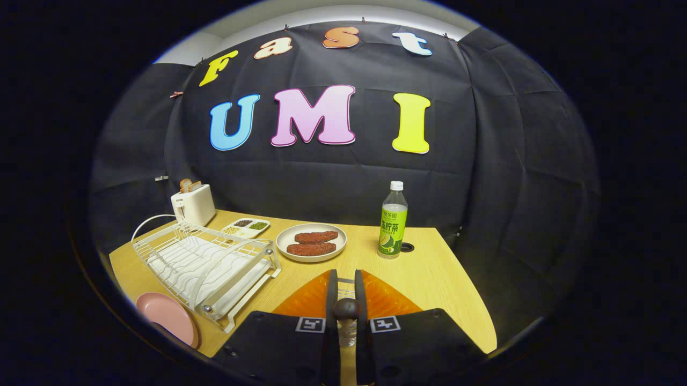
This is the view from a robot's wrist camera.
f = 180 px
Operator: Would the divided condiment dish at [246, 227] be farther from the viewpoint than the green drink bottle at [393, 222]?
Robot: yes
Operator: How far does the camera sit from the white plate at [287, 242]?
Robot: about 48.9 cm
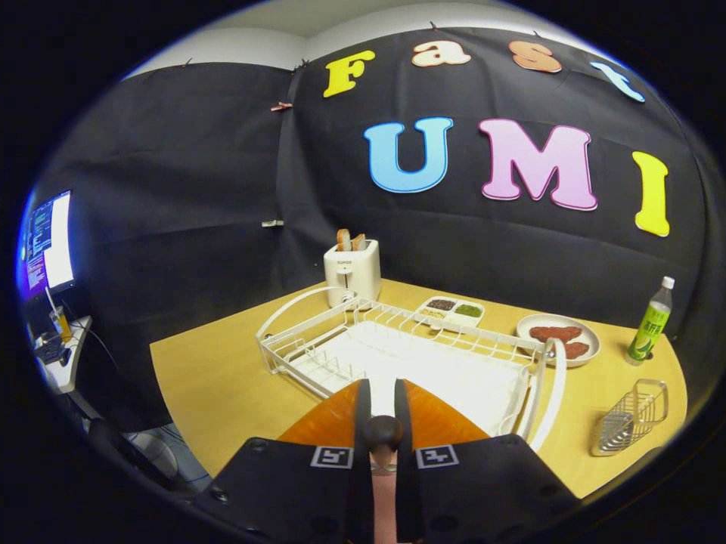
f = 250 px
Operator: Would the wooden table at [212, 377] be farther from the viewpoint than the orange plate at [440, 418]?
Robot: yes
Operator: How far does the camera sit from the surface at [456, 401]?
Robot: about 29.4 cm
